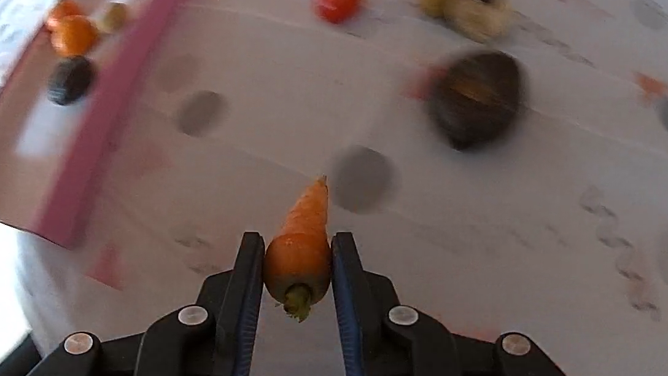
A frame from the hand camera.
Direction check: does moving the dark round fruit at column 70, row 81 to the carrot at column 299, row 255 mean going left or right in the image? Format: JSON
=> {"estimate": "right"}
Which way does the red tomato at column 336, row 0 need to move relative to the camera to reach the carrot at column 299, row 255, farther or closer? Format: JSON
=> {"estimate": "closer"}
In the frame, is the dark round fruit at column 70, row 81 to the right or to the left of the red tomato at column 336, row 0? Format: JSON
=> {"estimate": "left"}
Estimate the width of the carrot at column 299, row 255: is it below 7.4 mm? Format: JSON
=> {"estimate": false}
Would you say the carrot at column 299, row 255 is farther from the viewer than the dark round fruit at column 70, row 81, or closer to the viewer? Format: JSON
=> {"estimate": "closer"}
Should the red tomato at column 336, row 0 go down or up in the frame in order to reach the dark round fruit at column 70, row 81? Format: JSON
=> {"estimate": "down"}
